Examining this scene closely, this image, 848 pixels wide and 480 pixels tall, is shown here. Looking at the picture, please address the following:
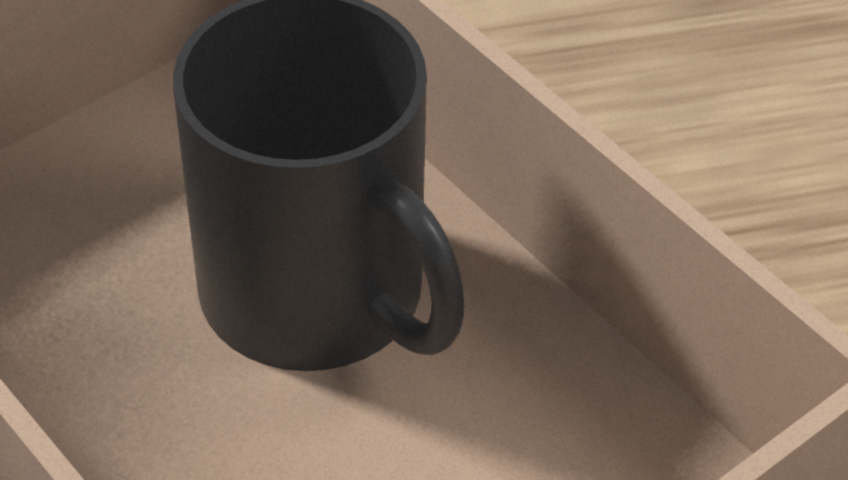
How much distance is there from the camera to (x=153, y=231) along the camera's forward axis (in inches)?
25.34

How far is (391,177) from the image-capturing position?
54.9cm

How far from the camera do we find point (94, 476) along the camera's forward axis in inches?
22.75

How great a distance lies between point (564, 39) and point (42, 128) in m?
0.199

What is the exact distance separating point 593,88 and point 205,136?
204 mm

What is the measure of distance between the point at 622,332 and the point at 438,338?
8.2cm

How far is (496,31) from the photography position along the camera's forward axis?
0.717 metres

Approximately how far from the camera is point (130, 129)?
26.58 inches

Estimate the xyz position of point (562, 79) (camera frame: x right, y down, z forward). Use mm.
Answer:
(52, -60, 701)

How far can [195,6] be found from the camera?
0.689 metres

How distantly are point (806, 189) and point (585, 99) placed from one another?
0.088 metres

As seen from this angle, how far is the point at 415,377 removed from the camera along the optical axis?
1.984 feet

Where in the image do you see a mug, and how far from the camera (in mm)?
(320, 222), 551 mm

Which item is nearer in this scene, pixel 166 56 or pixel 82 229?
pixel 82 229

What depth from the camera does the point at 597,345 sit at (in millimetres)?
614

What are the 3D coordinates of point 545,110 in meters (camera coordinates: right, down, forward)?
(0.038, -0.041, 0.586)

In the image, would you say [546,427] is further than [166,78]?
No
